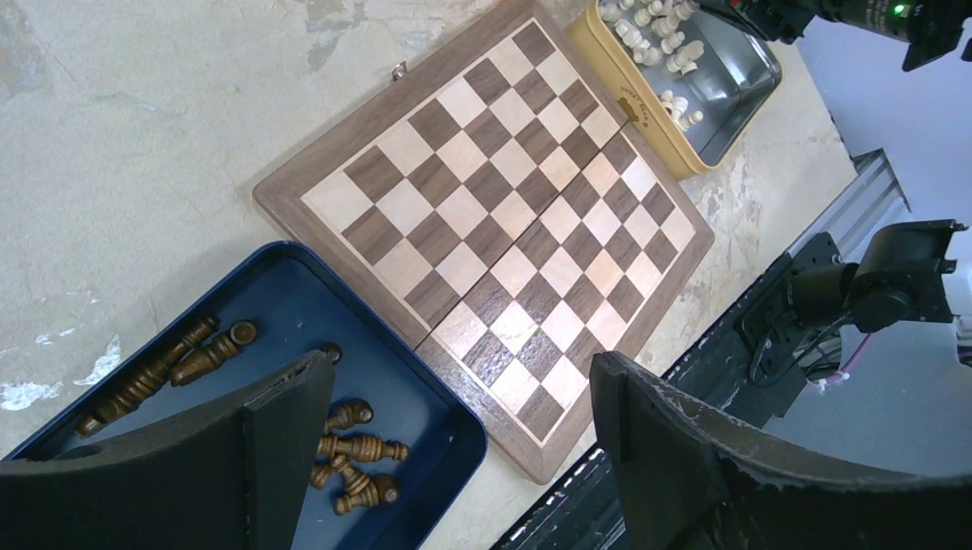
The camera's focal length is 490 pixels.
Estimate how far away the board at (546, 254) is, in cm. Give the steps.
Physical size: about 28.2 cm
Opposite edges: (384, 91), (638, 347)
Size in the image = sqrt((638 - 384)^2 + (347 - 91)^2) = 361 px
Distance from the camera = focal length * physical size / size in the image = 490 * 28.2 / 361 = 38.3 cm
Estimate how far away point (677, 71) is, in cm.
50.7
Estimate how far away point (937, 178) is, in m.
0.637
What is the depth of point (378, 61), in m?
0.373
